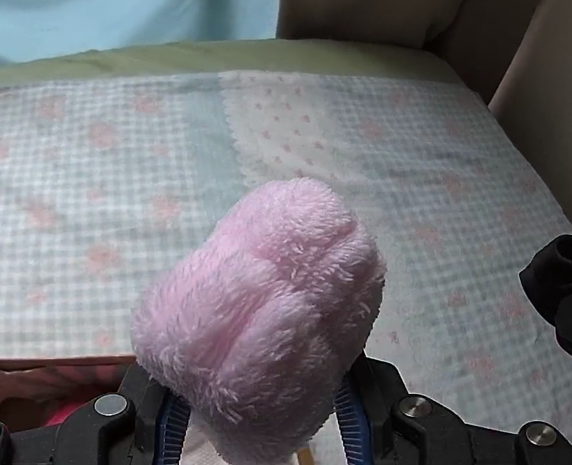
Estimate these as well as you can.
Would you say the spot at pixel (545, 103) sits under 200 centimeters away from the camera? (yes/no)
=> yes
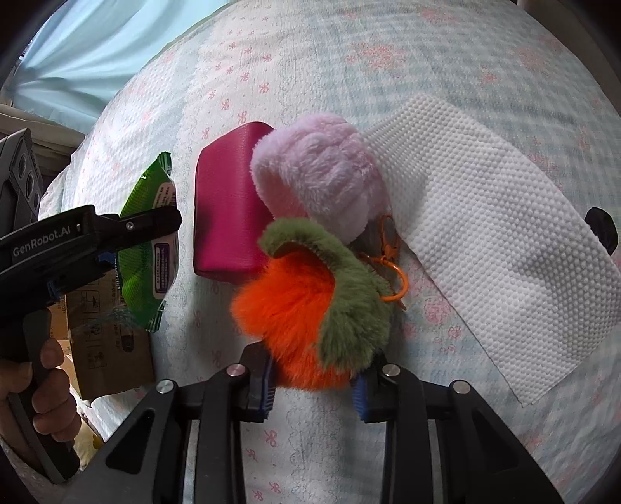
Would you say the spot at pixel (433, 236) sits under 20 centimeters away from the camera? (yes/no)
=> yes
